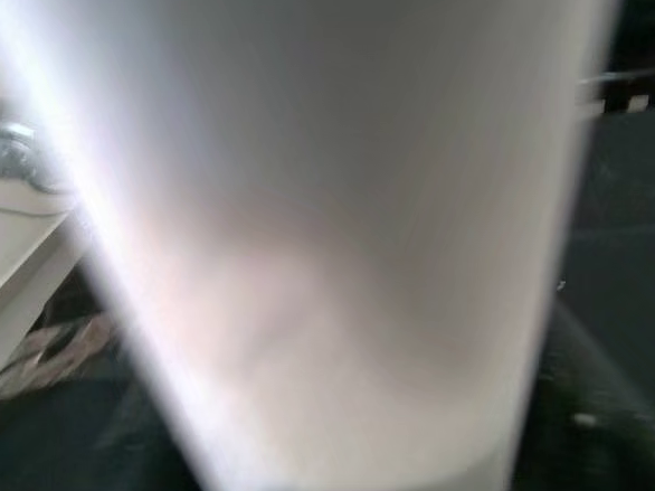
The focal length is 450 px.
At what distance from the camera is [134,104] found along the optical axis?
47 millimetres

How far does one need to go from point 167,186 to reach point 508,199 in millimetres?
38

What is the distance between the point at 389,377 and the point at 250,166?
32 mm

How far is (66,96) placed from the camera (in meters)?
0.052

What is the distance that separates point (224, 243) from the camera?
2.13 inches

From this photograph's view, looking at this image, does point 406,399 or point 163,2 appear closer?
point 163,2

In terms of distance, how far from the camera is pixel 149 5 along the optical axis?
3.5 cm

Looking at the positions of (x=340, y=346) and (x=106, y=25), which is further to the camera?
(x=340, y=346)

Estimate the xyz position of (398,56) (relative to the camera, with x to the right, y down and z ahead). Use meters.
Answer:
(0.006, -0.017, 0.040)

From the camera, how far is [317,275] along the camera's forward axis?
0.053m

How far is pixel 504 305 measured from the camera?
0.188 feet

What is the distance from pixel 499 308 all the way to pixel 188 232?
0.040 meters

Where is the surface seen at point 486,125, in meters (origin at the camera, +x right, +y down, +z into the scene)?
(0.016, -0.012, 0.045)

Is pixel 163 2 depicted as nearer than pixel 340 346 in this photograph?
Yes

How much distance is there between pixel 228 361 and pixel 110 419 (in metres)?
0.019

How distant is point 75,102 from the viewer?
52 millimetres

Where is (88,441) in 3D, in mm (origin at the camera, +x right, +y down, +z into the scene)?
(-35, 29, 68)

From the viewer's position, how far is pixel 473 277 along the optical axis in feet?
0.179

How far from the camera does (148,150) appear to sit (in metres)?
0.049

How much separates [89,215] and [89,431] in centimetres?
4.0
